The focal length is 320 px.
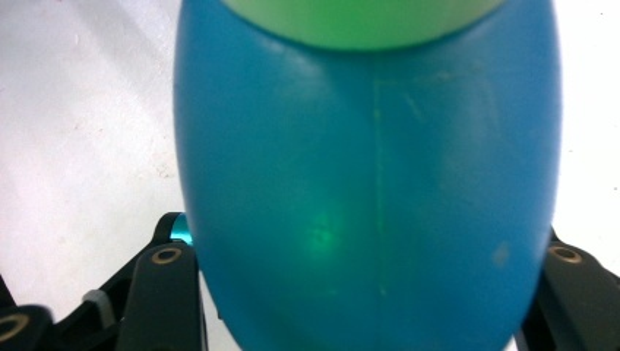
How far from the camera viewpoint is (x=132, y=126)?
234 mm

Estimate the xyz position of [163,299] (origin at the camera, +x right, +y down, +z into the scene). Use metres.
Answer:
(-0.029, 0.024, 0.062)

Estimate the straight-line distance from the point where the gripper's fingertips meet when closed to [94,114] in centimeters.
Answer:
22.1

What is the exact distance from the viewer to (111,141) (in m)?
0.231

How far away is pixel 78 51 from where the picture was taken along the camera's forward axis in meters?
0.264

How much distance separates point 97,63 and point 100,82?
21 mm

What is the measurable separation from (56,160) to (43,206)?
0.115 feet

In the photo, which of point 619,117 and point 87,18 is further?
point 87,18

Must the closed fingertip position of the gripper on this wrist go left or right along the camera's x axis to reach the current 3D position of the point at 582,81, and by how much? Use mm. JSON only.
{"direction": "right", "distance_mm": 182}

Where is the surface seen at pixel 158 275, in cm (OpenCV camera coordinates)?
(-3.3, 2.2, 6.9)

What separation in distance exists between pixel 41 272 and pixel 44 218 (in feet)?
0.119

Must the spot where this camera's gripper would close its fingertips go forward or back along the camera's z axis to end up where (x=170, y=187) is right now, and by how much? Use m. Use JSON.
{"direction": "forward", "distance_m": 0.102}

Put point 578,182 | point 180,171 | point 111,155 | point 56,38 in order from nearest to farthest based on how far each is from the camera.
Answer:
point 180,171
point 578,182
point 111,155
point 56,38

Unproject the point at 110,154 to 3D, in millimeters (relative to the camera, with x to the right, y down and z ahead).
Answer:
(-143, -15, 227)

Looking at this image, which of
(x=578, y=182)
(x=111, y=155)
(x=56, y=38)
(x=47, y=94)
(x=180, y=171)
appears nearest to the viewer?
(x=180, y=171)

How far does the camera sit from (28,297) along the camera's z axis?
196 mm

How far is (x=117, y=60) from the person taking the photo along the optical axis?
25.7cm

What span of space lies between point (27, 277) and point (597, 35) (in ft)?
1.399

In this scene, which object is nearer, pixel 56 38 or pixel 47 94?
pixel 47 94

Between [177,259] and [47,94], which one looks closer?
[177,259]

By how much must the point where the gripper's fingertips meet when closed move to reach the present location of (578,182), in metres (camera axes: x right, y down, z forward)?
(0.158, -0.002, 0.084)

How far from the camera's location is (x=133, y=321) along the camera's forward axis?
0.186ft

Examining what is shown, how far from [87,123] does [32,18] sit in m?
0.135

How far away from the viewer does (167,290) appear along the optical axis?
6.4 cm

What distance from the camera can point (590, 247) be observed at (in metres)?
0.182

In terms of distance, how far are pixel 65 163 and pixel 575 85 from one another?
36.6cm

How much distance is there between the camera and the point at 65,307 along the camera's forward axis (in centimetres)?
19.2
